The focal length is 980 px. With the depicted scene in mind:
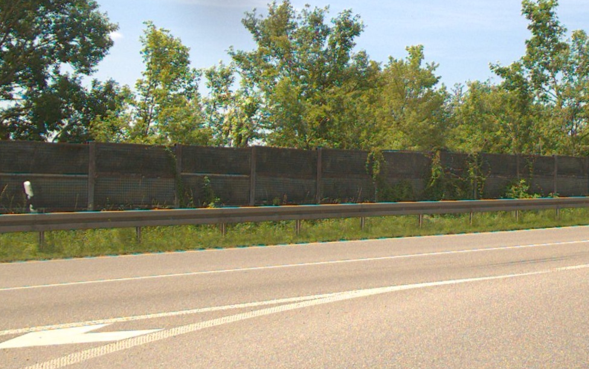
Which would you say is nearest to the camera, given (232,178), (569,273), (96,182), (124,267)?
(569,273)

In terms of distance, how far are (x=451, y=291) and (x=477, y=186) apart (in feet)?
53.9

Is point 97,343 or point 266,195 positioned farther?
point 266,195

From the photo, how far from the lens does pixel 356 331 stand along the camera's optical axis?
9.25 m

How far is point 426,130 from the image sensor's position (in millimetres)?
77254

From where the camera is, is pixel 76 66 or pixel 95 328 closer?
pixel 95 328

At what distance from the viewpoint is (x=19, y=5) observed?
33840mm

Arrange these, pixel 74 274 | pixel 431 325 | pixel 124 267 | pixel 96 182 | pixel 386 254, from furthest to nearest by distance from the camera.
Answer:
pixel 96 182
pixel 386 254
pixel 124 267
pixel 74 274
pixel 431 325

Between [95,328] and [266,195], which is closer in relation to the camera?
[95,328]

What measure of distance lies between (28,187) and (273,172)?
6772 mm

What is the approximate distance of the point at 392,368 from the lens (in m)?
7.55

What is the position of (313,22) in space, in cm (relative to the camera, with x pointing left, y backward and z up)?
(-61, -3018, 476)

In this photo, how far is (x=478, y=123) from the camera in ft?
125

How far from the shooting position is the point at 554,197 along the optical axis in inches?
1107

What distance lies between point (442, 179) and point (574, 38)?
13.2 meters

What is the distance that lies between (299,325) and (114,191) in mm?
11661

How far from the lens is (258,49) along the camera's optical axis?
32324 millimetres

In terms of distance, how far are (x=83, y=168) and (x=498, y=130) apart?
74.2 ft

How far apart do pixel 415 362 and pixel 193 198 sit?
570 inches

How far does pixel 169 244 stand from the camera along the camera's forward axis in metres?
19.6

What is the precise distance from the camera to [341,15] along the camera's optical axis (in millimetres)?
30645

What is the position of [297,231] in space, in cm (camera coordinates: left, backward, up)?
(-7, -2208, -102)

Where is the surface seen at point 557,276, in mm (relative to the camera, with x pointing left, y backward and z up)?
(-3769, -13728, -1264)
